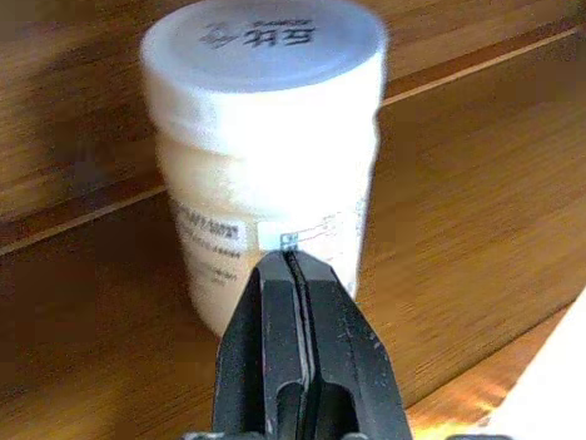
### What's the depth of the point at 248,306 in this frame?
88 mm

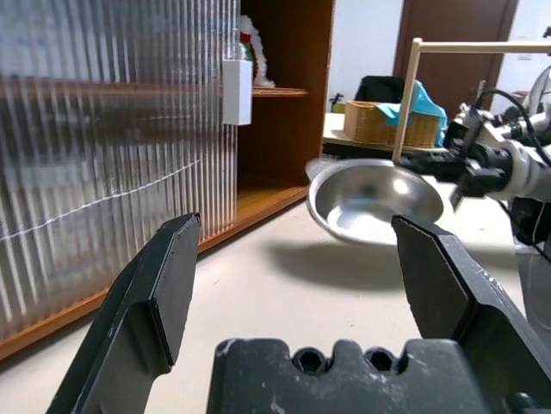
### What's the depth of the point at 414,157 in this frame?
370 mm

